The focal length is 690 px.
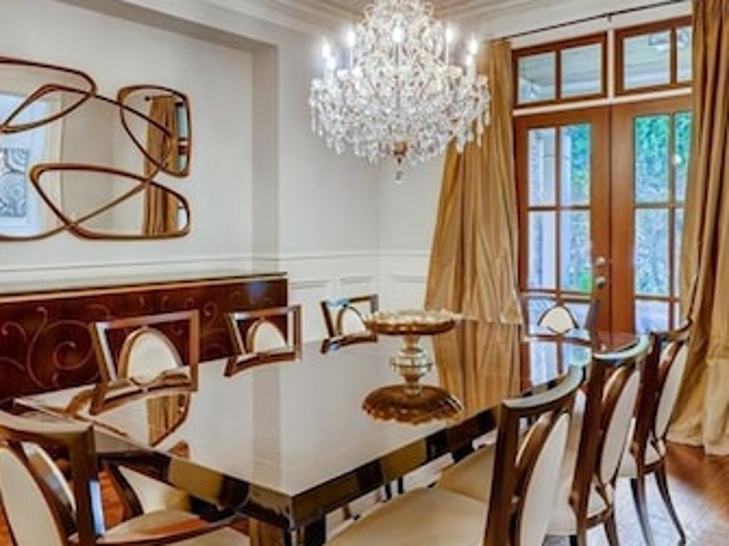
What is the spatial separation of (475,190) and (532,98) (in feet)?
2.46

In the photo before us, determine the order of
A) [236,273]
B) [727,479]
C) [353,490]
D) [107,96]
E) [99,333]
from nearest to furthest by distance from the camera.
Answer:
[353,490]
[99,333]
[727,479]
[107,96]
[236,273]

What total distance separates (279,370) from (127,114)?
7.79 ft

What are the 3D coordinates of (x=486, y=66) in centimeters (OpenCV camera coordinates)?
(87, -148, 485)

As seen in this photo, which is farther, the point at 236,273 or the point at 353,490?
the point at 236,273

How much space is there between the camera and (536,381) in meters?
2.27

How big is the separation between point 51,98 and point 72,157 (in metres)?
0.34

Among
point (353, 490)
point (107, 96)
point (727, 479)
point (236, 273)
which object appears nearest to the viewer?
point (353, 490)

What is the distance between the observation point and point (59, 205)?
385 centimetres

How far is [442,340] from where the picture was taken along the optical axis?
3054 mm

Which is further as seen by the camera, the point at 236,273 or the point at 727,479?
the point at 236,273

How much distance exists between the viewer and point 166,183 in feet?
14.4

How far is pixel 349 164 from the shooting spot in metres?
5.34

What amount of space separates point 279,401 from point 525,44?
3.61m

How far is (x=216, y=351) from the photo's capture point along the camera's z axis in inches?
159

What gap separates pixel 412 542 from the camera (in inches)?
71.1

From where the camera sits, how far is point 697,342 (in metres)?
3.92

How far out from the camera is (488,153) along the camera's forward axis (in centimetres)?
483

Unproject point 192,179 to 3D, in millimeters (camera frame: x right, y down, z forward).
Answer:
(-1138, -627, 4567)

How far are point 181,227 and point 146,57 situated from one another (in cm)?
108

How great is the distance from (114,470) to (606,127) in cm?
367

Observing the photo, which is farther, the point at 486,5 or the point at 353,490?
the point at 486,5

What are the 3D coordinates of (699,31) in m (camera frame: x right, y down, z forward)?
(1.93, -1.40, 3.89)
